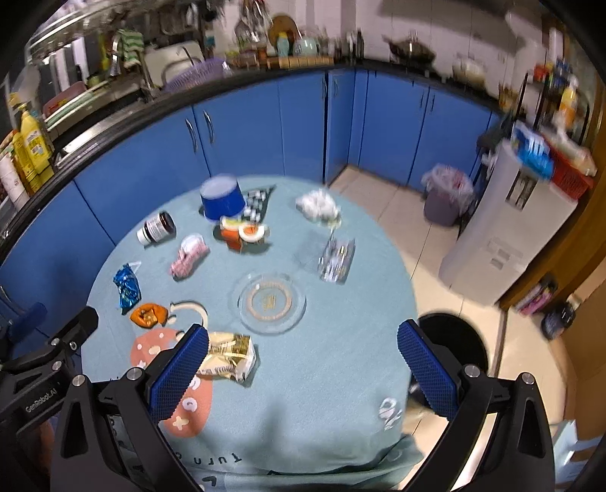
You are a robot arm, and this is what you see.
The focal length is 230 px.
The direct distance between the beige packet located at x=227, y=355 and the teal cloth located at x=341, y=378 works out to 0.126 m.
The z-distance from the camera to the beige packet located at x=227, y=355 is 0.223 m.
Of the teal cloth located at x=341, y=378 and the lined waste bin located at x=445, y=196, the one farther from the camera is the lined waste bin.
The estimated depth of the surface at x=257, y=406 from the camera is 0.211 m.
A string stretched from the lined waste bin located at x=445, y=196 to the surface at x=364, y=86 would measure 0.812 m.
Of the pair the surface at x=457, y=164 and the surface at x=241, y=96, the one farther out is the surface at x=457, y=164.
